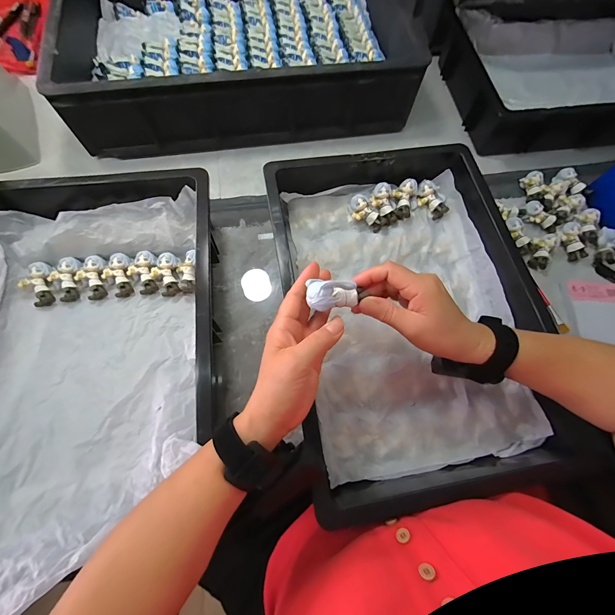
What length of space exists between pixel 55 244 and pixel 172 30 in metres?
0.486

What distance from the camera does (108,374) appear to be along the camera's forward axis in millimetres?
371

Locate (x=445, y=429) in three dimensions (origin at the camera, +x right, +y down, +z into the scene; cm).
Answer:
(16.5, 14.6, 34.8)

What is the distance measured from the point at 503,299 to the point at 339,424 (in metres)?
0.270

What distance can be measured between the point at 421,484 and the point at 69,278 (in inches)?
20.66

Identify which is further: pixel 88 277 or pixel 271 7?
pixel 271 7

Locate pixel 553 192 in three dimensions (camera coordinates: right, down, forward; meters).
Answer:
(0.407, -0.189, 0.490)

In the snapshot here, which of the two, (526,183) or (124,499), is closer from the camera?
(124,499)

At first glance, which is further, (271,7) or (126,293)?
(271,7)

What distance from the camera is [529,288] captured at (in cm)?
35.9

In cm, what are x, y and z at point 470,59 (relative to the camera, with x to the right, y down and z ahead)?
(29.5, -44.7, 54.0)

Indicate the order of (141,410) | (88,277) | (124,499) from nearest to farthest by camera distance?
(124,499), (141,410), (88,277)

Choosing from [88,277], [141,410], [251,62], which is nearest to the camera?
[141,410]

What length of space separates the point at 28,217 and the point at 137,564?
46.6 cm

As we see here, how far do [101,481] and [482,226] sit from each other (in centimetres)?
57.0

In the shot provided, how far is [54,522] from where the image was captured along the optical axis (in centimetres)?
29.1

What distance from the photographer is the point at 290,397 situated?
0.236 meters

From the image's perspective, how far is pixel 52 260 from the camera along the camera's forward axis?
425mm

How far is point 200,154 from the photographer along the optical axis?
1.797 feet

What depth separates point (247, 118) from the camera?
51.4 centimetres

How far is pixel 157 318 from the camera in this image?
41.6 centimetres

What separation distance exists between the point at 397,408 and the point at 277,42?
686 millimetres

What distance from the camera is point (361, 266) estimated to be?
432 millimetres
